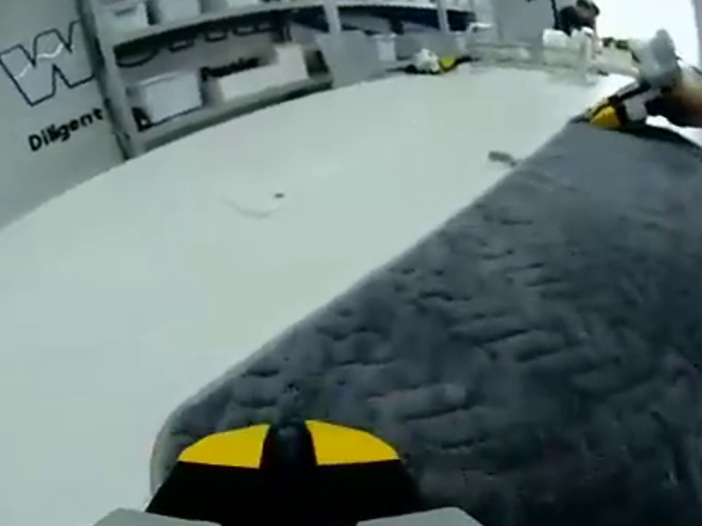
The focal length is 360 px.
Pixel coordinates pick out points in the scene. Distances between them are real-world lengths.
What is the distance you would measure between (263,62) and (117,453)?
9.519 feet

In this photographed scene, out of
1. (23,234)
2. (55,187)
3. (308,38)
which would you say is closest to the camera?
(23,234)

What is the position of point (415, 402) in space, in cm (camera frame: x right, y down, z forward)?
(2.3, 4.6, 11.5)

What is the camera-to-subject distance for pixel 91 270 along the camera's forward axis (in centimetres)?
25.4

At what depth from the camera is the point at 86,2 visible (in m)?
1.400

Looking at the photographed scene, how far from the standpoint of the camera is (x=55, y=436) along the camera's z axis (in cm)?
11.5

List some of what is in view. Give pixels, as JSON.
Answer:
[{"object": "gray towel", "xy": [585, 320]}]

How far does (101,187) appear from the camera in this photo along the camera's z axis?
0.530 m

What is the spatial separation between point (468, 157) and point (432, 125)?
0.155 m

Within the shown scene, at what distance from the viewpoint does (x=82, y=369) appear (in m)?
0.155

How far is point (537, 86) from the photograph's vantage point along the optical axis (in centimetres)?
76.4

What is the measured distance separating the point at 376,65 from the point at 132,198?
7.248 feet

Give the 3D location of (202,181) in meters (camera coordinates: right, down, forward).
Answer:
(-0.177, -0.100, 0.406)

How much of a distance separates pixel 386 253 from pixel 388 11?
156.75 inches

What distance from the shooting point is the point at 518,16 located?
4.020 meters

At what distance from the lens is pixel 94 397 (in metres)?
0.138

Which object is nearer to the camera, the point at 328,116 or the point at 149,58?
the point at 328,116

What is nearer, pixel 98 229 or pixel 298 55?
pixel 98 229
